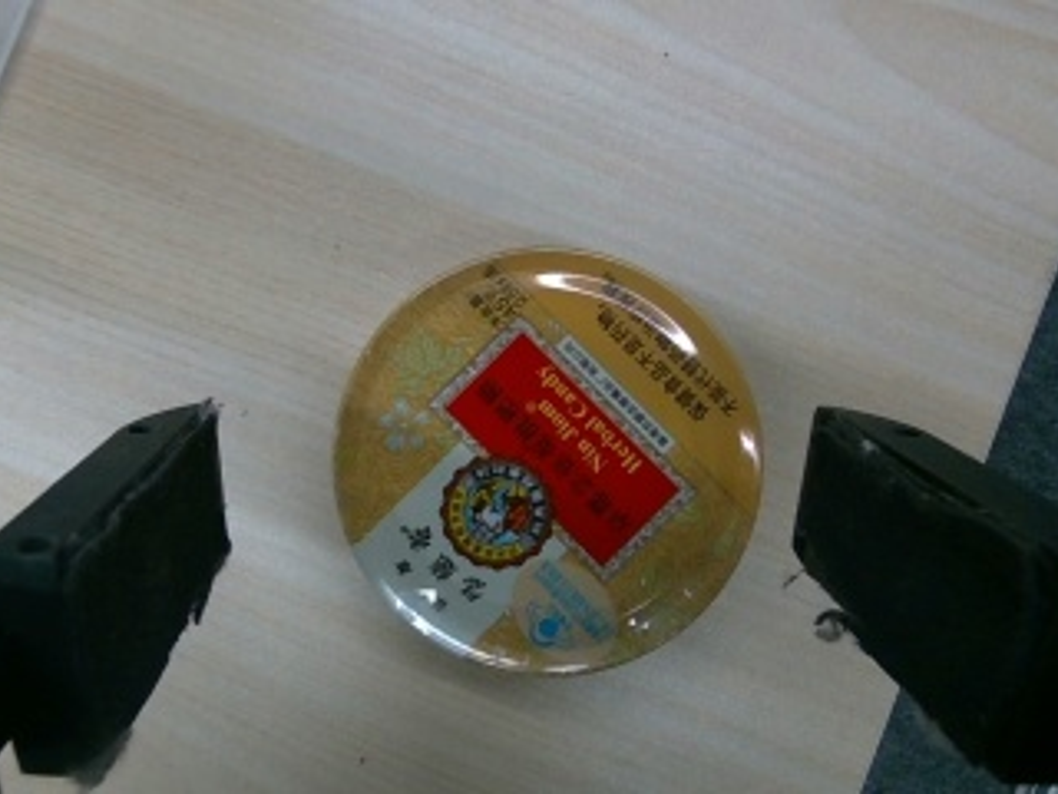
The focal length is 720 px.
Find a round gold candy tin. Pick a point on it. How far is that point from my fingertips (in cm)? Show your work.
Where the fingertips would meet: at (502, 438), depth ≈ 11.2 cm
Round gold candy tin: at (550, 441), depth ≈ 11.7 cm
Forward = object depth - fingertip depth = 11.7 - 11.2 = 0.5 cm
Right of the fingertips ≈ 0.8 cm
Down from the fingertips ≈ 0.1 cm
Distance = √(forward² + right² + down²) = √(0.5² + 0.8² + 0.1²) = 0.9 cm
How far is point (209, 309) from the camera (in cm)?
14.2
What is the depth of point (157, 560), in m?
0.077
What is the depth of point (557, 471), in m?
0.117
